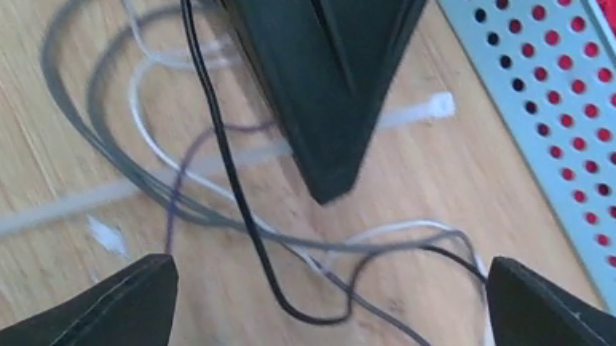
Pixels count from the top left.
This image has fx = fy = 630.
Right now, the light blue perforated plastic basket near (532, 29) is 9.4 inches from the gripper tips.
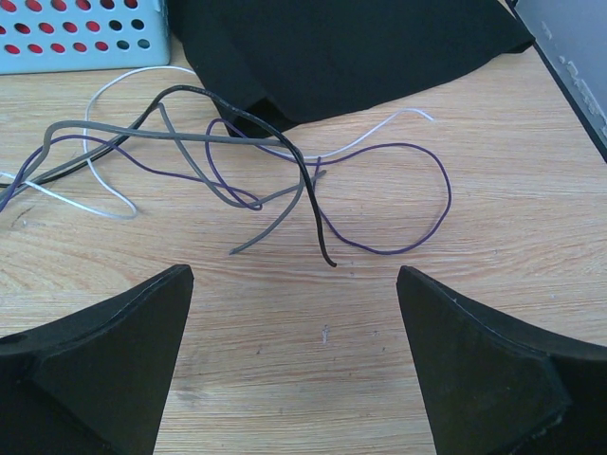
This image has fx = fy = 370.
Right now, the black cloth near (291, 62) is 7.9 inches from the gripper tips.
